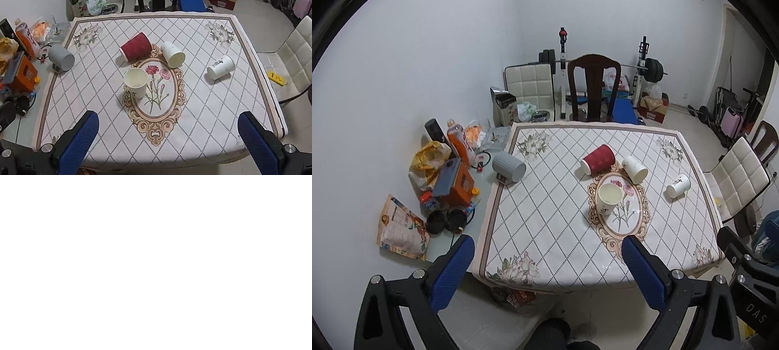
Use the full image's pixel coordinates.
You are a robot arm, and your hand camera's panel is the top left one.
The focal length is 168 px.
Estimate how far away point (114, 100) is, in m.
0.54
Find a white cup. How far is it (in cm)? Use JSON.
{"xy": [173, 54], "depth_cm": 58.6}
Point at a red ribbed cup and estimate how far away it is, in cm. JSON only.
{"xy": [136, 50], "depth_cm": 61.1}
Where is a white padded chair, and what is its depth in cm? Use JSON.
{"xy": [302, 56], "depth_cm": 87.2}
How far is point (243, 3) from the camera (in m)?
2.43
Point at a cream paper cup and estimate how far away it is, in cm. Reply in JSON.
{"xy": [136, 83], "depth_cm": 49.3}
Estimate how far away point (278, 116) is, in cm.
50.7
